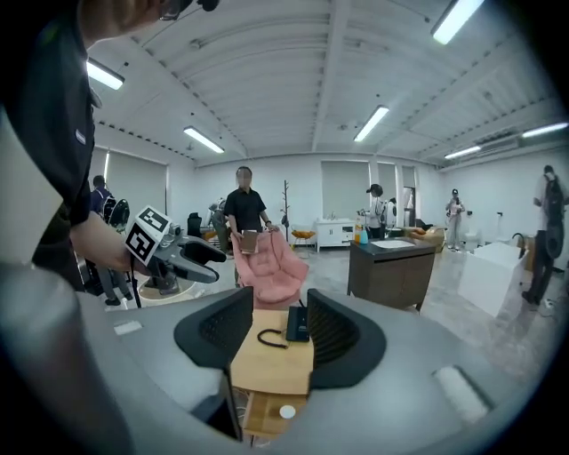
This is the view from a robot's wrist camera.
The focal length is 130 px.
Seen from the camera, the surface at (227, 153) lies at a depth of twelve feet.
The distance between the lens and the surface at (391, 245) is three feet.
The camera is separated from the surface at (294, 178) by twelve feet.
